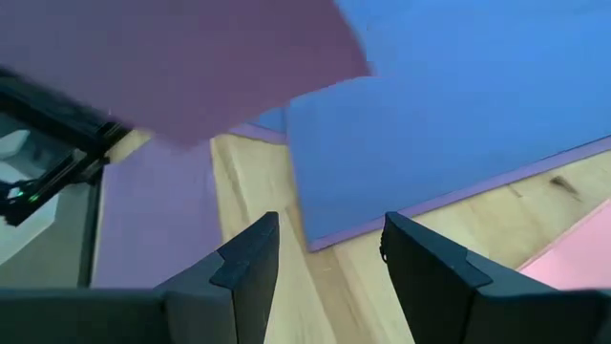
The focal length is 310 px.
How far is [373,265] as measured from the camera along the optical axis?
257mm

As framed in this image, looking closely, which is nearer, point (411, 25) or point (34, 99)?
point (411, 25)

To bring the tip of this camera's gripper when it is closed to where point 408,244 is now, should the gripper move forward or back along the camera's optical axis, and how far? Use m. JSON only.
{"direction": "back", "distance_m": 0.024}

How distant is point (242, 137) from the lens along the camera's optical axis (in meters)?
0.422

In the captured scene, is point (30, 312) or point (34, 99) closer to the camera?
point (30, 312)

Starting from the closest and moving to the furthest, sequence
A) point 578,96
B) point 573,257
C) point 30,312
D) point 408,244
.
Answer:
point 30,312
point 408,244
point 573,257
point 578,96

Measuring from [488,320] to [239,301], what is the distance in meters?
0.046

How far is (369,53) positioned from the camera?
14.66 inches

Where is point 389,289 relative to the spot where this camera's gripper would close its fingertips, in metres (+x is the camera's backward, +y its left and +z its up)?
(-0.133, -0.054, -0.072)

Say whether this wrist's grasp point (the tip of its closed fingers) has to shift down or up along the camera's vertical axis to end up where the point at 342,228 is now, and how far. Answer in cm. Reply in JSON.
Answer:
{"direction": "down", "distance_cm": 3.2}

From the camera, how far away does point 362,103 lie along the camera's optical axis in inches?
13.46

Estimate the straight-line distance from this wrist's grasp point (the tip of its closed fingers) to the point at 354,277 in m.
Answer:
0.168

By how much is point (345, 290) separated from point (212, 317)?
23.1cm

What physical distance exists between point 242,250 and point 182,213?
0.369 metres

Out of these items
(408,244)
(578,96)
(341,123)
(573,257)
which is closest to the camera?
(408,244)

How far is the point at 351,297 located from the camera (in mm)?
253

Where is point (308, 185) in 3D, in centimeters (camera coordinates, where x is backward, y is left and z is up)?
(-32.7, -0.2, -1.3)

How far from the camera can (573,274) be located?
192 mm

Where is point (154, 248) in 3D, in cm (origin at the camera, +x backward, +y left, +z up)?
(-40.4, 20.0, -9.9)

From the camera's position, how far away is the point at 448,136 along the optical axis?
0.905 feet

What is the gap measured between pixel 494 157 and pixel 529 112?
0.158 feet

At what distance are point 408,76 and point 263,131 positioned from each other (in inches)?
7.32

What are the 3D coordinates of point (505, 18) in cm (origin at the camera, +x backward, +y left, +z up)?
(-30.3, -19.7, 15.3)

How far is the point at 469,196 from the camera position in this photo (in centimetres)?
24.4

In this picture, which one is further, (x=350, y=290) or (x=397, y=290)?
(x=350, y=290)

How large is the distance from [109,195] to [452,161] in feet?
1.754

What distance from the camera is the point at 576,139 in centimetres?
22.5
